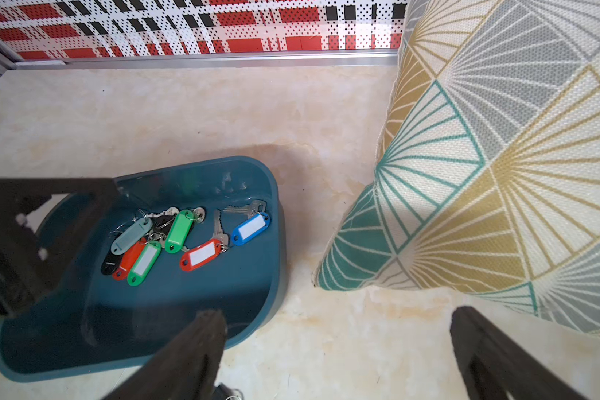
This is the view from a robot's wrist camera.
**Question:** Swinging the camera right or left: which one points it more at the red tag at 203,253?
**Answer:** Left

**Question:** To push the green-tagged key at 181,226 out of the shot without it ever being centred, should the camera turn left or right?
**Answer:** Right

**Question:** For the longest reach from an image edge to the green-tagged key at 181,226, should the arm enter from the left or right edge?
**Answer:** Right

